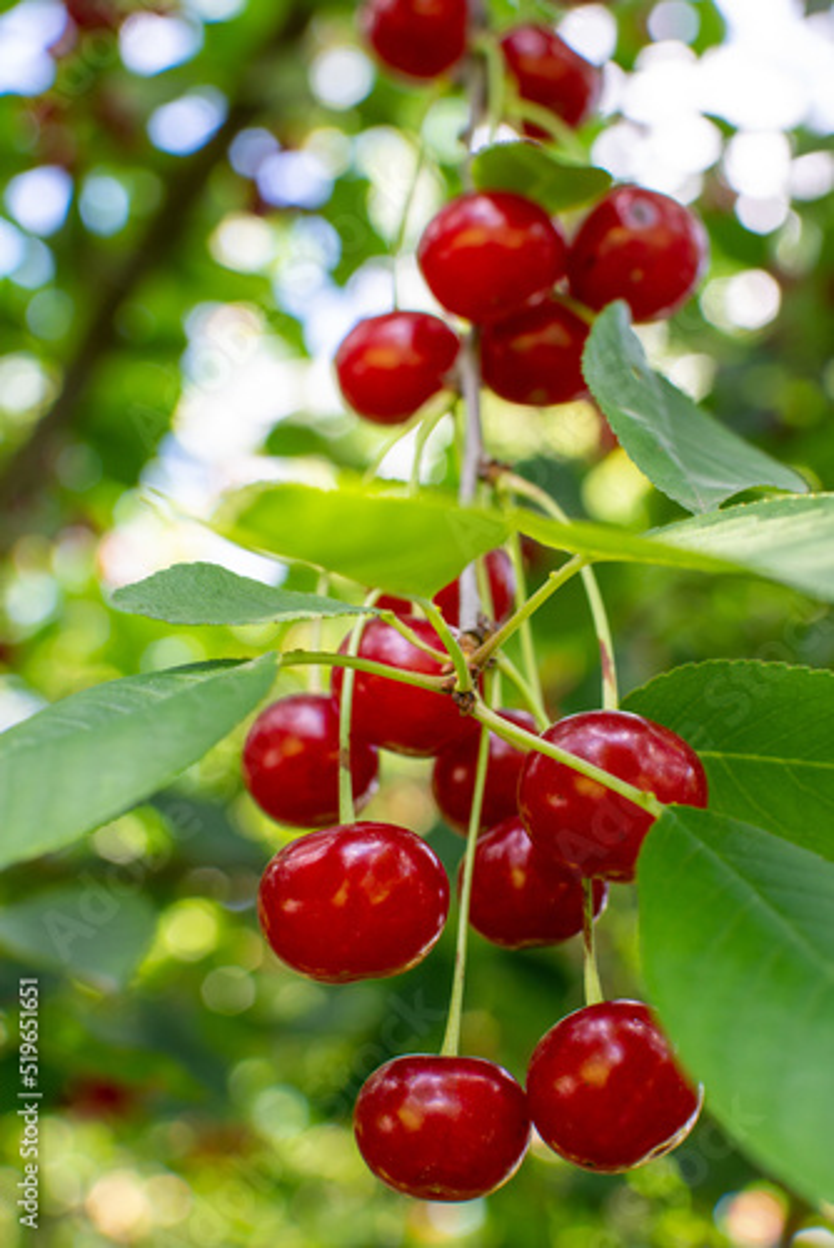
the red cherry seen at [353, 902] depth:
197 millimetres
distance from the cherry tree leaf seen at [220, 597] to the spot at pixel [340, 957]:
46 millimetres
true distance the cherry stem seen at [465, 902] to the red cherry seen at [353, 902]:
19 millimetres
